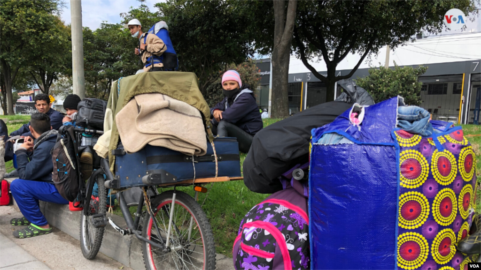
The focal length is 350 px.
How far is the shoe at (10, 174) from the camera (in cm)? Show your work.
Opposite edges: (3, 177), (18, 173)
Real size across the view ~ 26.7 cm
Apparent size = sqrt((18 - 3)**2 + (177 - 173)**2) = 16 px
Distance from the camera = focal length * real size / apparent size = 350 * 26.7 / 16 = 584.1 cm
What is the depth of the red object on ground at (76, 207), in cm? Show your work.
Opposite edges: (68, 206), (82, 206)
Real size across the view ~ 17.2 cm
Apparent size = 82 - 68 = 14 px
Distance from the camera = focal length * real size / apparent size = 350 * 17.2 / 14 = 430.0 cm
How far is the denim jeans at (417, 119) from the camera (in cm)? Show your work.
Opposite edges: (397, 125), (432, 125)
Real size across the view ~ 14.6 cm
Apparent size = 432 - 397 = 35 px
Distance from the camera = focal length * real size / apparent size = 350 * 14.6 / 35 = 146.0 cm
